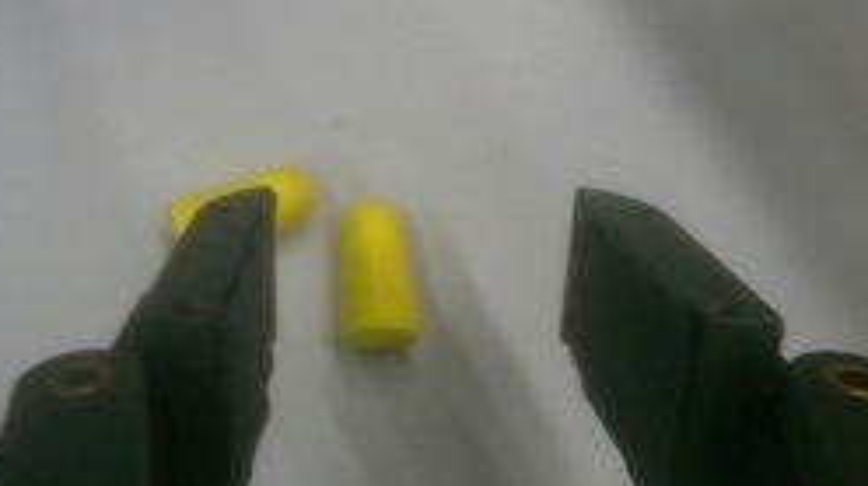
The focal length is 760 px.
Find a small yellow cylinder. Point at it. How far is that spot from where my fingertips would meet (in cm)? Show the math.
Where the fingertips would meet: at (412, 236), depth ≈ 11.2 cm
Small yellow cylinder: at (383, 319), depth ≈ 11.6 cm
Forward = object depth − fingertip depth = 11.6 − 11.2 = 0.4 cm
Right of the fingertips ≈ -0.4 cm
Down from the fingertips ≈ 1.3 cm
Straight-line distance = √(forward² + right² + down²) = √(0.4² + (-0.4)² + 1.3²) = 1.4 cm
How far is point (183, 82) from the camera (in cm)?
14.5
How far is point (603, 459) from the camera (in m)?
0.121
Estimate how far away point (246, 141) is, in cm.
14.1
